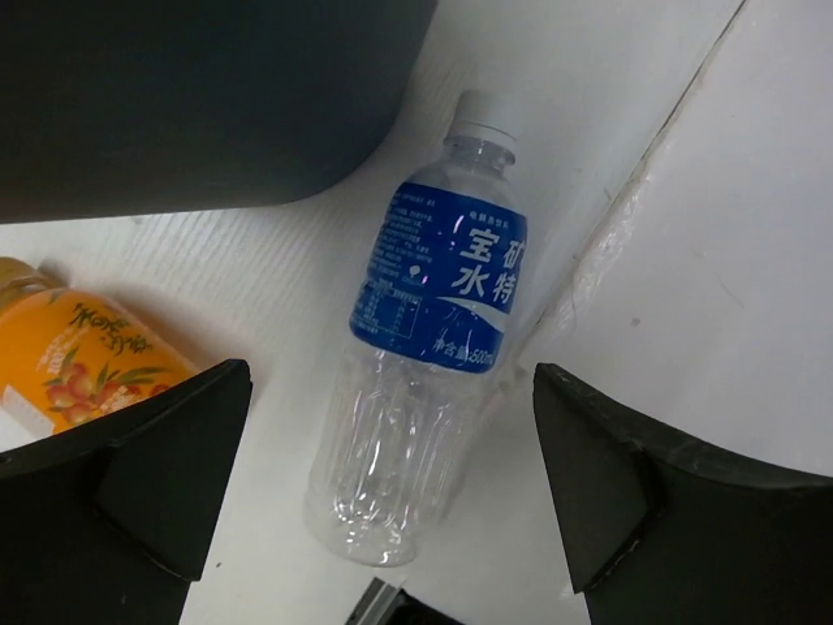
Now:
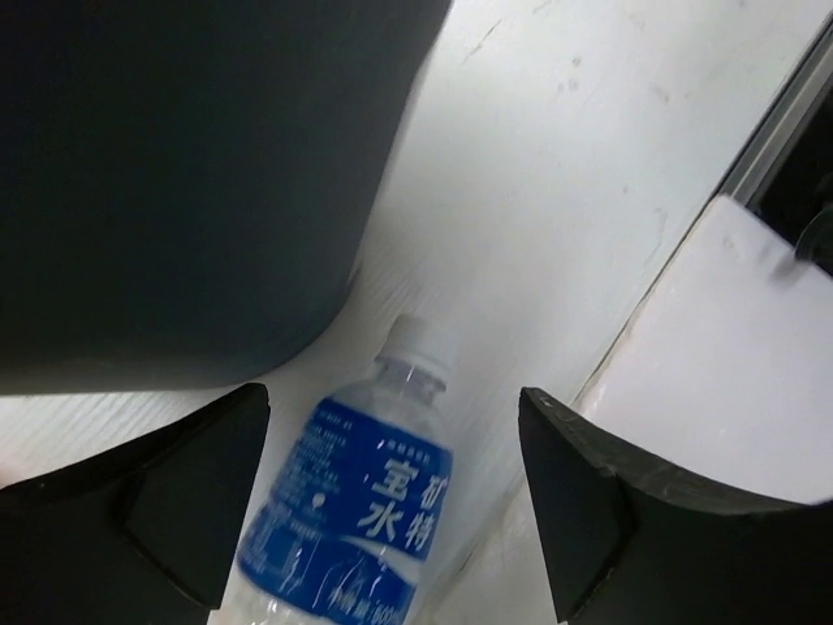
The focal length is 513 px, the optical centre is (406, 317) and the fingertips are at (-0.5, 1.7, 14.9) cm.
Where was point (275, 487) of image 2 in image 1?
[372, 266]
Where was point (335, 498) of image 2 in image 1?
[429, 267]
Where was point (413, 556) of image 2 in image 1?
[499, 309]
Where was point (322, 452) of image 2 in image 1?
[411, 229]
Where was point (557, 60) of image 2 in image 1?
out of view
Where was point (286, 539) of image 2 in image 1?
[392, 305]
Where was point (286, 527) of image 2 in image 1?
[390, 296]
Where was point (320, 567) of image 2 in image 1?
[424, 323]
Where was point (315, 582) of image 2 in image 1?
[421, 336]
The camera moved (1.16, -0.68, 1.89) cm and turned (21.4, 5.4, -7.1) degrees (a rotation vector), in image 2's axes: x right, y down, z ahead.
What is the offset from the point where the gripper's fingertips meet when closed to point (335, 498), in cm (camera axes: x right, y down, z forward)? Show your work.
Match in image 1: (429, 267)
Lens distortion: small
Corrected for the turn = (429, 267) rotated by (-21.4, -5.4, 7.1) degrees = (374, 462)
Parallax in x = 374 - 335 = 39 px
Pixels from centre = 374 - 406 = -32 px
Depth = (focal length · move right - pixels from centre · move ahead) / parallax = (513 · 1.16 - (-32) · 1.89) / 39 = (595.08 - (-60.48)) / 39 = 655.56 / 39 = 16.8 cm
Right of the camera = (x - centre x) · depth / focal length = (335 - 406) · 16.8 / 513 = -2.3 cm
Down from the camera = (y - centre y) · depth / focal length = (498 - 317) · 16.8 / 513 = 5.9 cm
From the fingertips = (right, down, depth) - fingertips = (-2.3, 5.9, 16.8) - (-0.5, 1.7, 14.9) = (-1.8, 4.2, 1.9) cm
Between the fingers? no
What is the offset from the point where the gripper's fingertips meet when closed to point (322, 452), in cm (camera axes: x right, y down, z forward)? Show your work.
Match in image 1: (411, 229)
Lens distortion: small
Corrected for the turn = (411, 229) rotated by (-21.4, -5.4, 7.1) degrees = (361, 421)
Parallax in x = 361 - 322 = 39 px
Pixels from centre = 361 - 406 = -45 px
Depth = (focal length · move right - pixels from centre · move ahead) / parallax = (513 · 1.16 - (-45) · 1.89) / 39 = (595.08 - (-85.05)) / 39 = 680.13 / 39 = 17.4 cm
Right of the camera = (x - centre x) · depth / focal length = (322 - 406) · 17.4 / 513 = -2.8 cm
Down from the camera = (y - centre y) · depth / focal length = (452 - 317) · 17.4 / 513 = 4.6 cm
From the fingertips = (right, down, depth) - fingertips = (-2.8, 4.6, 17.4) - (-0.5, 1.7, 14.9) = (-2.3, 2.9, 2.5) cm
Between the fingers? no
